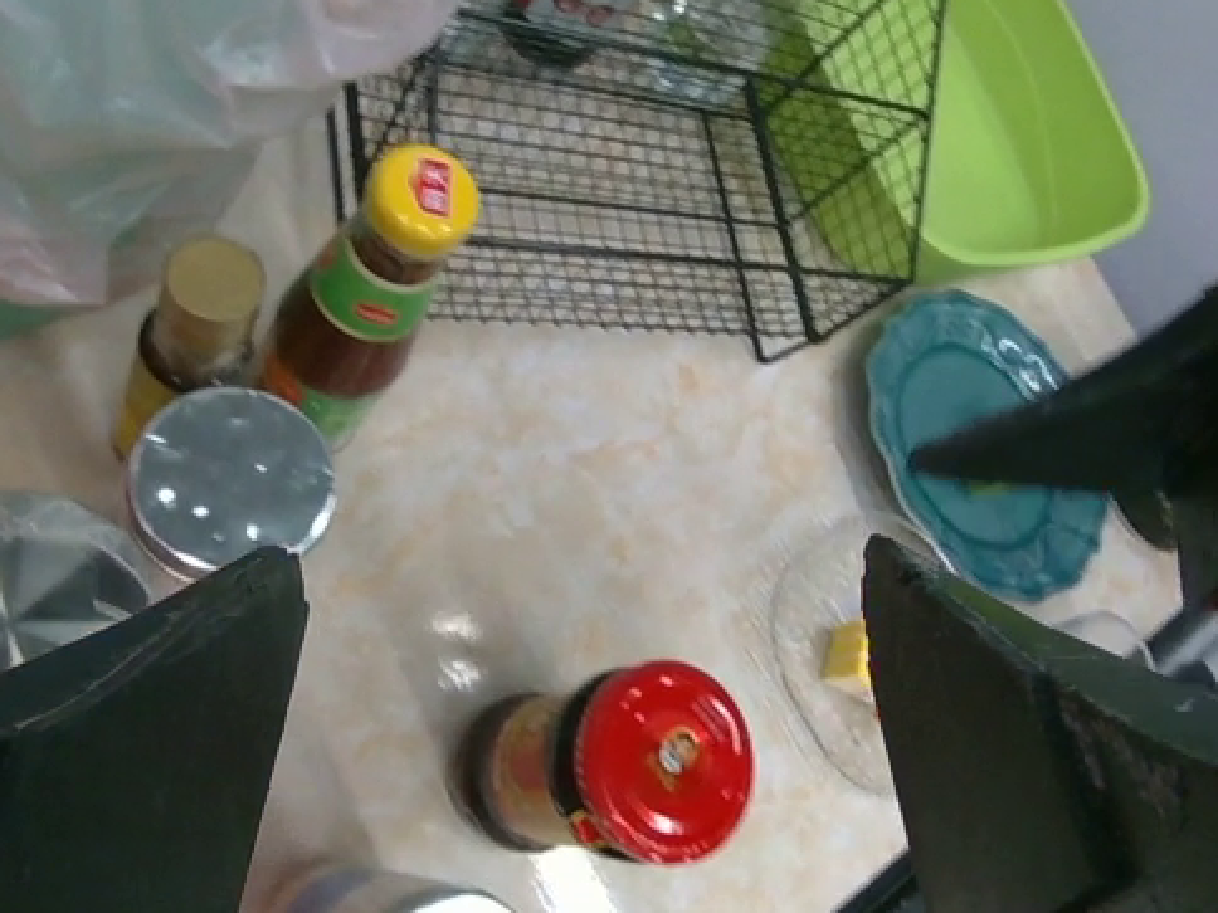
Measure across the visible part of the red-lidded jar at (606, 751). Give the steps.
Real span ≈ 5.6 cm
Edges: (606, 675), (606, 851)
Span in pixels = 851 − 675 = 176 px
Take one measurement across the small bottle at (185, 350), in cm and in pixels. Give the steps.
Real span ≈ 3.5 cm
Edges: (140, 340), (247, 366)
Span in pixels = √((247 − 140)² + (366 − 340)²) = 110 px
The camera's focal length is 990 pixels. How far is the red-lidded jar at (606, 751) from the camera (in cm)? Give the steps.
Distance = focal length × real span ÷ span in pixels = 990 × 5.6 ÷ 176 = 31.5 cm
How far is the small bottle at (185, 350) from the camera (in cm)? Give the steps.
Distance = focal length × real span ÷ span in pixels = 990 × 3.5 ÷ 110 = 31.5 cm
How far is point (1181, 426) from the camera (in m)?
0.274
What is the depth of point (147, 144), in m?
0.239
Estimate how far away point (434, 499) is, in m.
0.465
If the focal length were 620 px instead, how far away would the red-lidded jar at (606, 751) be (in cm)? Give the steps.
Distance = focal length × real span ÷ span in pixels = 620 × 5.6 ÷ 176 = 19.7 cm
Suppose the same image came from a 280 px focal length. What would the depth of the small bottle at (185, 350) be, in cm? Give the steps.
Distance = focal length × real span ÷ span in pixels = 280 × 3.5 ÷ 110 = 8.9 cm
